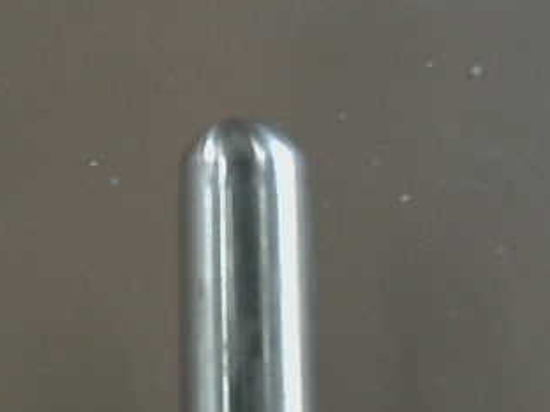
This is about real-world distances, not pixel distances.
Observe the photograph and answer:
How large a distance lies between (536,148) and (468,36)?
3.6cm

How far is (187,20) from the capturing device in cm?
22.1

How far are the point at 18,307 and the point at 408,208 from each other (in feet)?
0.346

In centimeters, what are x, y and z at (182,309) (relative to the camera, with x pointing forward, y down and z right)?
(20.8, 2.6, -2.3)

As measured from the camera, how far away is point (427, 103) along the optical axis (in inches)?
8.92

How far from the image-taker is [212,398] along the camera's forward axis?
15.4cm

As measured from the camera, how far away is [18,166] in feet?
0.698

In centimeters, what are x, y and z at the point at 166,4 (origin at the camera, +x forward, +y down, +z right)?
(22.1, -5.6, -3.0)

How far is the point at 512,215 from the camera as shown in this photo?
22.6 cm

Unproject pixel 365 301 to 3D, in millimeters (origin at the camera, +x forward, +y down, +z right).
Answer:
(220, 25, 23)

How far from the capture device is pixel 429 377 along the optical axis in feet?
0.722

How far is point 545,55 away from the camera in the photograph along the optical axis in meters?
0.231

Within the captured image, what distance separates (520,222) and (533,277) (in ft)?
0.048

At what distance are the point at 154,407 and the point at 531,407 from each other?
0.097 meters

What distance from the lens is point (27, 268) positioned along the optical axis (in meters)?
0.211

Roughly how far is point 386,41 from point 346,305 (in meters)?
0.073

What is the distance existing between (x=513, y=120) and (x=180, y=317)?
0.104 meters

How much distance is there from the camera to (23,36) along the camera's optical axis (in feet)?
0.708
